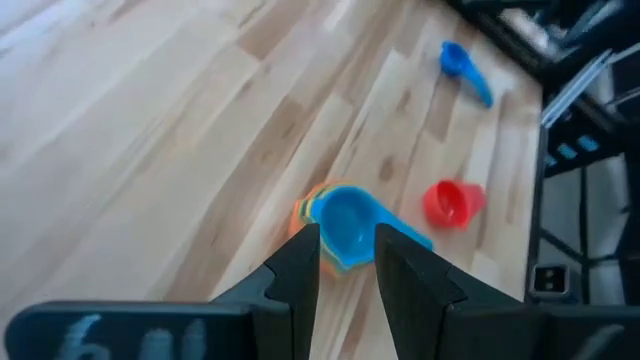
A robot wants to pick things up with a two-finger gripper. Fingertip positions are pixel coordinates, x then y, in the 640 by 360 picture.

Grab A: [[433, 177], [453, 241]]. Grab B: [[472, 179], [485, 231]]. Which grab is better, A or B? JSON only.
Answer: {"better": "A", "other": "off_balance"}

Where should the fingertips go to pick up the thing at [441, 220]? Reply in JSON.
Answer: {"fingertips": [[439, 178], [451, 241]]}

